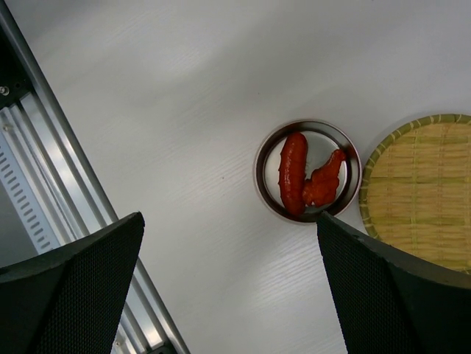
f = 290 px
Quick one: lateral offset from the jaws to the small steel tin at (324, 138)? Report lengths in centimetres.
Right 10.9 centimetres.
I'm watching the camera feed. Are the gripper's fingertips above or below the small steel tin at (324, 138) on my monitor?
Below.
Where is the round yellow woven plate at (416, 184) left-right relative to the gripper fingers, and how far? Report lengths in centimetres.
Right 20.8 centimetres.
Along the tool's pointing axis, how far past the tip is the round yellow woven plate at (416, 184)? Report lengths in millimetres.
122 millimetres.
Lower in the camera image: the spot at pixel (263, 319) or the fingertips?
The spot at pixel (263, 319).
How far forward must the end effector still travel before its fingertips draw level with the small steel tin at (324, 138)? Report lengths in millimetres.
173 millimetres.
